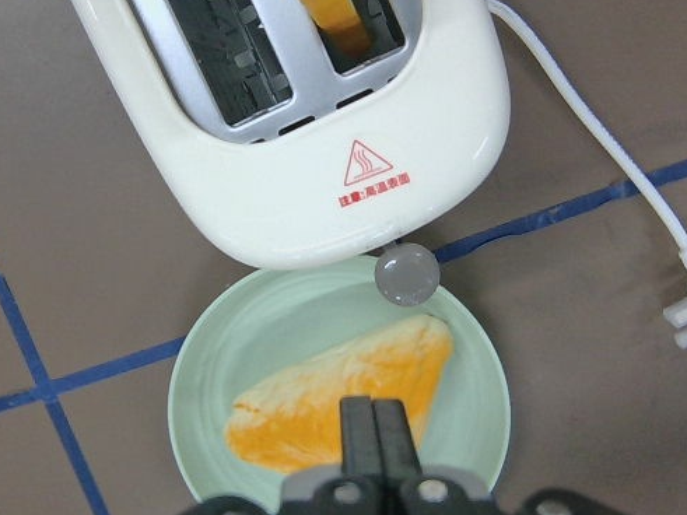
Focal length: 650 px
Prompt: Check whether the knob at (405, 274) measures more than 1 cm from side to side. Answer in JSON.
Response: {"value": true}

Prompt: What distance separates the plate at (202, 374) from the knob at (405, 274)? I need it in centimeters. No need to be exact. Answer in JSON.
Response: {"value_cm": 20}

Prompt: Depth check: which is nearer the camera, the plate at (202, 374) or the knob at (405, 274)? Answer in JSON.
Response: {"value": "knob"}

